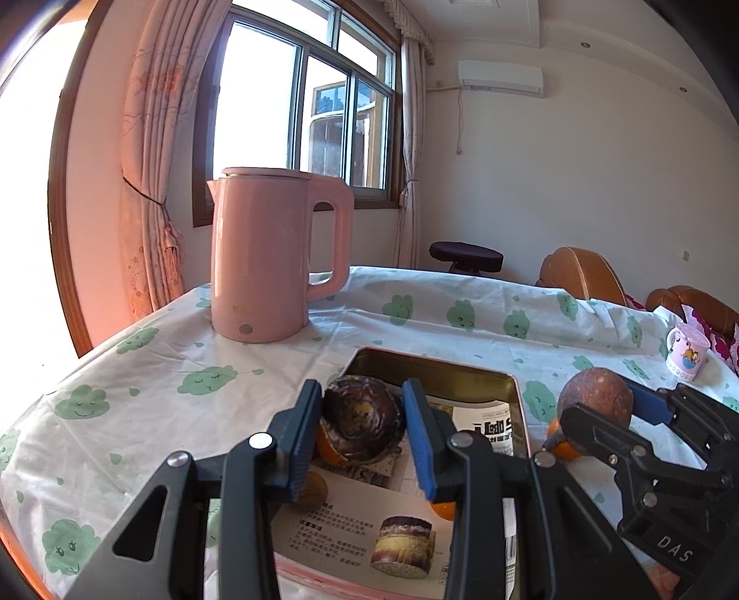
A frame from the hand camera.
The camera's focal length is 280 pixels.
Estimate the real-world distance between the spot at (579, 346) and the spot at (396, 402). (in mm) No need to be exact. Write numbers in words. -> Four hundred twenty-two millimetres
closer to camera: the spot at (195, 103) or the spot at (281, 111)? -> The spot at (195, 103)
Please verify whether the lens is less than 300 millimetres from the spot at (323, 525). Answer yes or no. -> Yes
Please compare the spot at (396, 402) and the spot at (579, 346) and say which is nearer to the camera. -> The spot at (396, 402)
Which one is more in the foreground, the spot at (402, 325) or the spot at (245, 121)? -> The spot at (402, 325)
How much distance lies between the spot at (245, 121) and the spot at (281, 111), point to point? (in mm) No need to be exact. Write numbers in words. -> Two hundred fifty-seven millimetres
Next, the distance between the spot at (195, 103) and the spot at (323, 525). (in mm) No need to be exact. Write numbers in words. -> One thousand one hundred eighty millimetres
